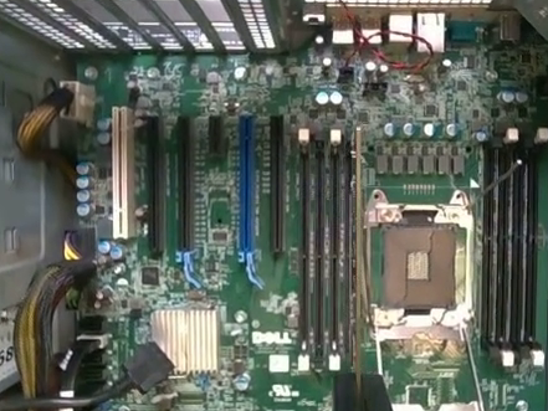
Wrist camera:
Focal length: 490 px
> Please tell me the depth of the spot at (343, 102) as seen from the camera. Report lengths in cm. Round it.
33 cm
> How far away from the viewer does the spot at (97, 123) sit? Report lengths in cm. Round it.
34 cm
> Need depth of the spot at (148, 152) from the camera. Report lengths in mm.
337 mm
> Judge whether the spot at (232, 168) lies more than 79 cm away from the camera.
no
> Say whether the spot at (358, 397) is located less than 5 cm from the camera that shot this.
no
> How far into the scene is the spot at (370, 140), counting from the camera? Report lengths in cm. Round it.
33 cm
